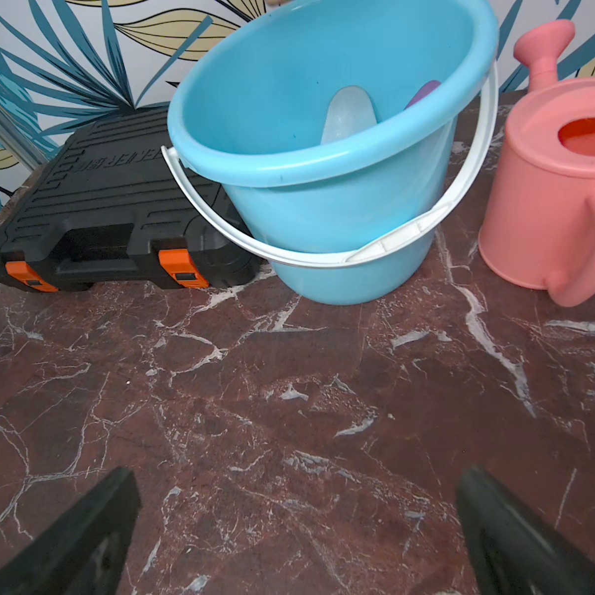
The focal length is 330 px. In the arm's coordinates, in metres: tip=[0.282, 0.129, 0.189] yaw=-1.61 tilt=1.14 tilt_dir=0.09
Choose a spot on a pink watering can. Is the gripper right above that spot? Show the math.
Pink watering can: pixel (564, 206)
Where the gripper would land: (362, 535)
Error right in the picture: about 0.160 m
Error up in the picture: about 0.161 m
Picture right, in the arm's axes = (cos(yaw), sin(yaw)) = (cos(-1.61), sin(-1.61)) = (-0.039, -0.999)
Picture up, in the arm's axes = (-sin(yaw), cos(yaw)) = (0.999, -0.039)
Move = error right * picture right + error up * picture up = 0.160 * (-0.039, -0.999) + 0.161 * (0.999, -0.039) = (0.155, -0.166) m
New position = tip + move = (0.282, 0.129) + (0.155, -0.166) = (0.437, -0.037) m
Length of the move = sqrt(0.155^2 + (-0.166)^2) = 0.227 m
Lined up (within 0.02 m)? 0.227 >= 0.02, so no
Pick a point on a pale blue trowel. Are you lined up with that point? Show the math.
Pale blue trowel: pixel (348, 116)
Where the gripper would land: (362, 535)
Error right in the picture: about 0.032 m, after correcting for the viewing angle (in raw pixels, the point is left of the landing spot)
Error up in the picture: about 0.306 m
Picture right, in the arm's axes = (cos(yaw), sin(yaw)) = (cos(-1.61), sin(-1.61)) = (-0.039, -0.999)
Picture up, in the arm's axes = (-sin(yaw), cos(yaw)) = (0.999, -0.039)
Move = error right * picture right + error up * picture up = 0.032 * (-0.039, -0.999) + 0.306 * (0.999, -0.039) = (0.304, -0.044) m
New position = tip + move = (0.282, 0.129) + (0.304, -0.044) = (0.586, 0.085) m
Length of the move = sqrt(0.304^2 + (-0.044)^2) = 0.307 m
Lined up (within 0.02 m)? 0.307 >= 0.02, so no
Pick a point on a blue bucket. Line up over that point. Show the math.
Blue bucket: pixel (343, 247)
Where the gripper would land: (362, 535)
Error right in the picture: about 0.014 m, after correcting for the viewing angle (in raw pixels, the point is left of the landing spot)
Error up in the picture: about 0.152 m
Picture right, in the arm's axes = (cos(yaw), sin(yaw)) = (cos(-1.61), sin(-1.61)) = (-0.039, -0.999)
Picture up, in the arm's axes = (-sin(yaw), cos(yaw)) = (0.999, -0.039)
Move = error right * picture right + error up * picture up = 0.014 * (-0.039, -0.999) + 0.152 * (0.999, -0.039) = (0.151, -0.020) m
New position = tip + move = (0.282, 0.129) + (0.151, -0.020) = (0.433, 0.109) m
Length of the move = sqrt(0.151^2 + (-0.020)^2) = 0.152 m
Lined up before moving (within 0.02 m)? 0.152 >= 0.02, so no
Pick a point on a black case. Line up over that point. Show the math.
Black case: pixel (106, 206)
Where the gripper would land: (362, 535)
Error right in the picture: about -0.260 m
Error up in the picture: about 0.298 m
Picture right, in the arm's axes = (cos(yaw), sin(yaw)) = (cos(-1.61), sin(-1.61)) = (-0.039, -0.999)
Picture up, in the arm's axes = (-sin(yaw), cos(yaw)) = (0.999, -0.039)
Move = error right * picture right + error up * picture up = -0.260 * (-0.039, -0.999) + 0.298 * (0.999, -0.039) = (0.308, 0.248) m
New position = tip + move = (0.282, 0.129) + (0.308, 0.248) = (0.590, 0.377) m
Length of the move = sqrt(0.308^2 + 0.248^2) = 0.395 m
Lined up before moving (within 0.02 m)? 0.395 >= 0.02, so no
